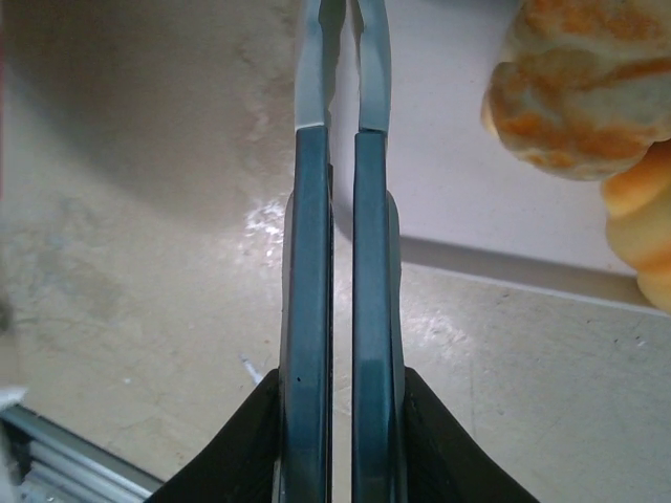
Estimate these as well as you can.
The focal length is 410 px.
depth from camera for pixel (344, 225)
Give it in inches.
7.8
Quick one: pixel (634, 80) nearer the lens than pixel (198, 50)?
yes
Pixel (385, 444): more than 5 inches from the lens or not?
no
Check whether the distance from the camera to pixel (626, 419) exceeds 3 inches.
yes
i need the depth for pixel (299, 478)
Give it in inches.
2.8
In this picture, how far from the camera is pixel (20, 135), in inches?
9.4
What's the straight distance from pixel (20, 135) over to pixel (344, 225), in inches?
8.0
